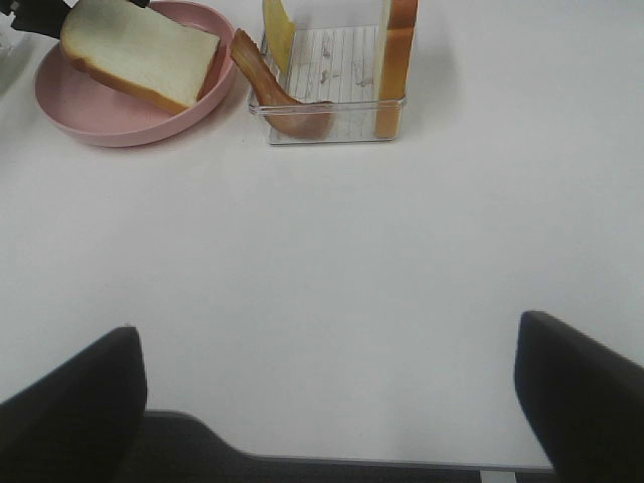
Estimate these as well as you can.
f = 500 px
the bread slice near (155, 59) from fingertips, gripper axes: left: 0.149 m, up: 0.046 m, forward: 0.403 m
